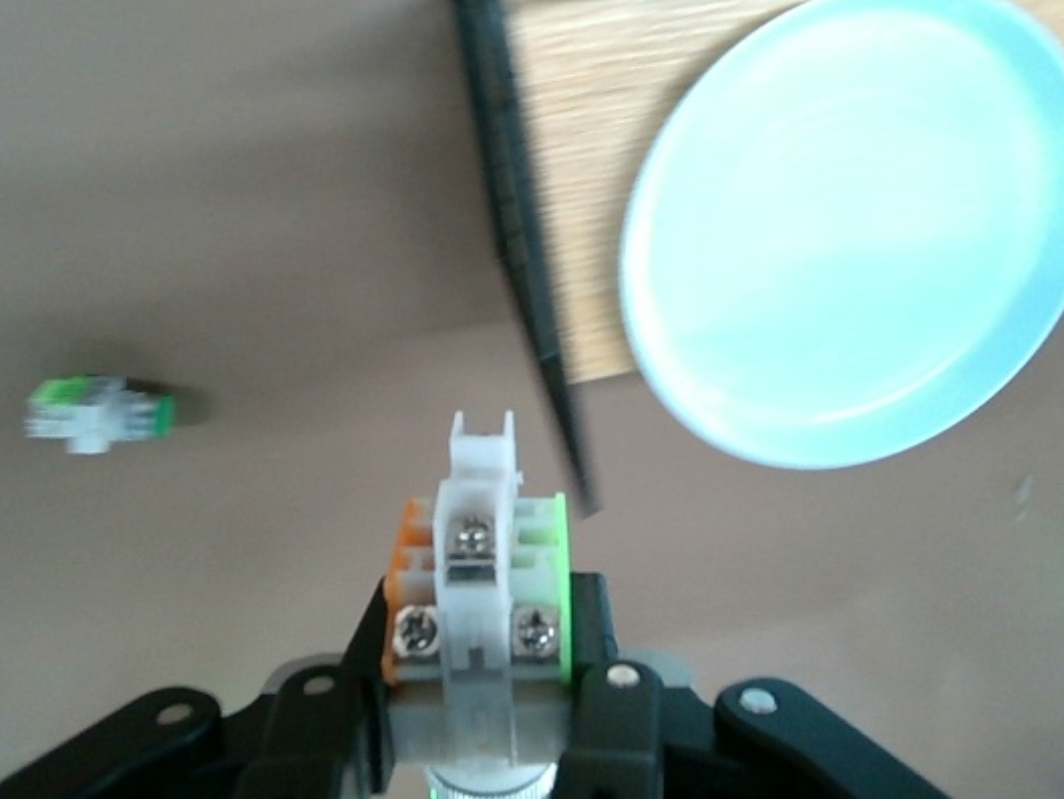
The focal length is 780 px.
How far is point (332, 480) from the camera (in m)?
0.500
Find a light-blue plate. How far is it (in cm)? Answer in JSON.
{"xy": [863, 216], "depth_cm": 30.2}
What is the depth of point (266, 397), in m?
0.471
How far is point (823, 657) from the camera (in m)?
0.629
